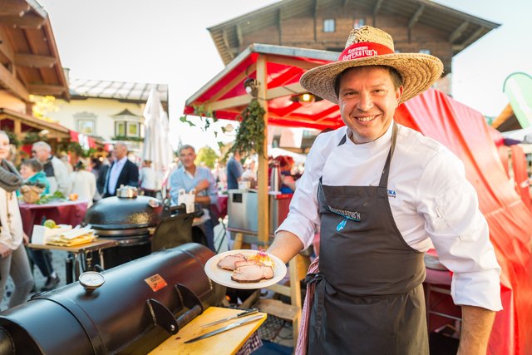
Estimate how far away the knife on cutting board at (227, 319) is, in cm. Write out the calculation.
Opposite edges: (202, 325), (258, 310)
Physical size ~ 34.5 cm
Apparent size = sqrt((258 - 202)**2 + (325 - 310)**2) = 58 px
Focal length ~ 330 px
Depth = focal length * physical size / apparent size = 330 * 34.5 / 58 = 196.3 cm
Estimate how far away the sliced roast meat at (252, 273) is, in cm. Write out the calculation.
Opposite edges: (232, 275), (273, 272)
Physical size ~ 17.8 cm
Apparent size = sqrt((273 - 232)**2 + (275 - 272)**2) = 41 px
Depth = focal length * physical size / apparent size = 330 * 17.8 / 41 = 143.3 cm
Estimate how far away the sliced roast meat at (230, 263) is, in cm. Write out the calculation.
Opposite edges: (222, 268), (241, 253)
Physical size ~ 11.4 cm
Apparent size = sqrt((241 - 222)**2 + (268 - 253)**2) = 24 px
Depth = focal length * physical size / apparent size = 330 * 11.4 / 24 = 156.8 cm
